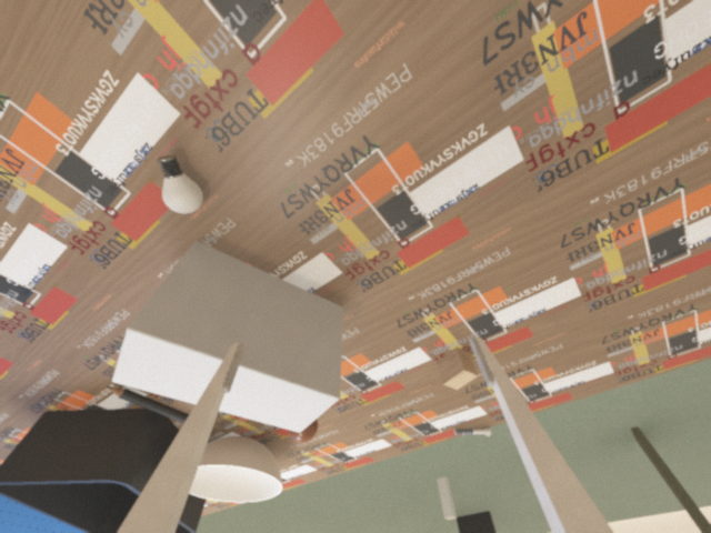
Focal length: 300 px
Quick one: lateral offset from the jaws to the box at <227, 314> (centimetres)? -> Left by 9.4 cm.
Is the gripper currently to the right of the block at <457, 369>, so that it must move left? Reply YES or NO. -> NO.
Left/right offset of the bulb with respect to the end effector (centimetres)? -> Left by 11.9 cm.
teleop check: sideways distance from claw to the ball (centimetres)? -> Left by 6.4 cm.
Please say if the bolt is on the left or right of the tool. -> Right.
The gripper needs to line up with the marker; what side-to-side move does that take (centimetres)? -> Left by 27.0 cm.
